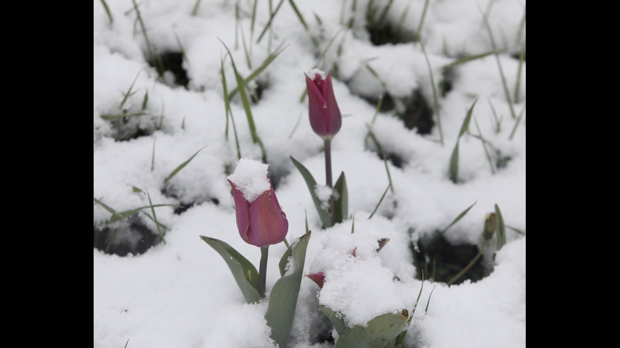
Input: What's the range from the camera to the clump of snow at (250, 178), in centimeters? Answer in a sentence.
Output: In this image, the depth of the clump of snow at (250, 178) is roughly 44.1 cm.
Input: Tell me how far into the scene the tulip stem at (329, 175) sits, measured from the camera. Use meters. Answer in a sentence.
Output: In camera coordinates, the tulip stem at (329, 175) has a depth of 0.540 m.
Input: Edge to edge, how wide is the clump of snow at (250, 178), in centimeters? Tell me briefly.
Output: The clump of snow at (250, 178) is roughly 2.5 cm across.
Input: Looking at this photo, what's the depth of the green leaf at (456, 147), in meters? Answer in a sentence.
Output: The green leaf at (456, 147) has a depth from the camera of 0.624 m.
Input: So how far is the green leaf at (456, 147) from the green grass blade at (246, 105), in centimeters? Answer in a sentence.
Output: A string stretched from the green leaf at (456, 147) to the green grass blade at (246, 105) would measure 18.0 cm.
